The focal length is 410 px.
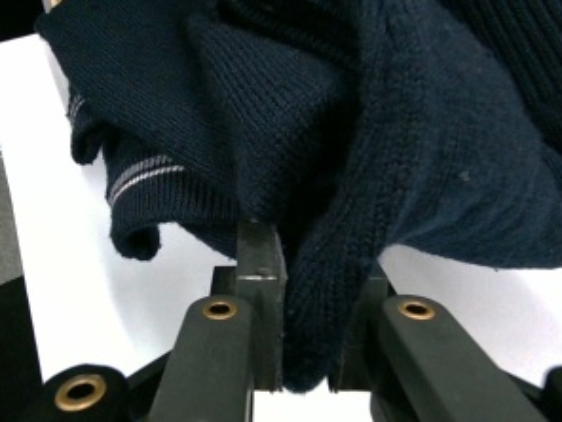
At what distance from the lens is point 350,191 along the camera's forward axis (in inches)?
3.09

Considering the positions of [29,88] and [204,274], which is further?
[29,88]

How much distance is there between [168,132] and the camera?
0.10m

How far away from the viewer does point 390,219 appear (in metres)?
0.08

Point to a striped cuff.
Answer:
(139, 179)

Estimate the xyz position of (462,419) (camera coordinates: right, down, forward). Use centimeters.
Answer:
(2.2, 2.5, 5.1)

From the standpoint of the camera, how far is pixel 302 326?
0.08 meters

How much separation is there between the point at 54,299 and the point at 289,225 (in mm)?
209

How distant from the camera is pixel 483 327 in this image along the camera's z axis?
0.23 m

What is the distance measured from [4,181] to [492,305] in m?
1.23

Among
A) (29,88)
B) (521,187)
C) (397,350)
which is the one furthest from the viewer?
(29,88)

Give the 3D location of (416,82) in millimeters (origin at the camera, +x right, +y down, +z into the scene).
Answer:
(25, -24, 78)

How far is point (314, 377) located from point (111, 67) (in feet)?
0.33

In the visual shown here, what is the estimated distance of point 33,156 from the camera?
304 mm

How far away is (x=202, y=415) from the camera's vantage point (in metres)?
0.05

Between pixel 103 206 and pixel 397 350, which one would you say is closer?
pixel 397 350

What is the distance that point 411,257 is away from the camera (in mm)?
258
